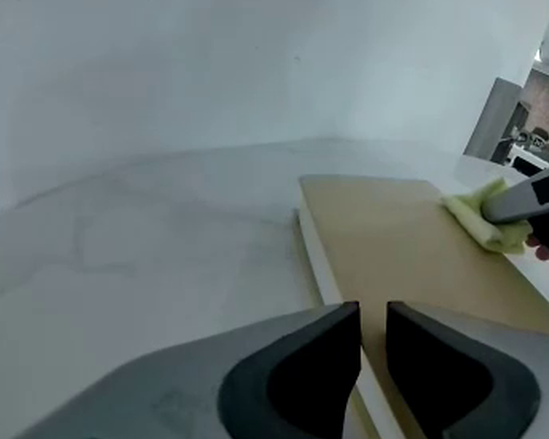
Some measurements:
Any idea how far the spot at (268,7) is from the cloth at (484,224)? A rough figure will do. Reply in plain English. Close to 33 cm.
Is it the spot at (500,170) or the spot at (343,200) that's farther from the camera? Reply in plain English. The spot at (500,170) is more distant.
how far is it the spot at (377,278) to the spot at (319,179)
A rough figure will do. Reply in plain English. I'd say 11 cm.
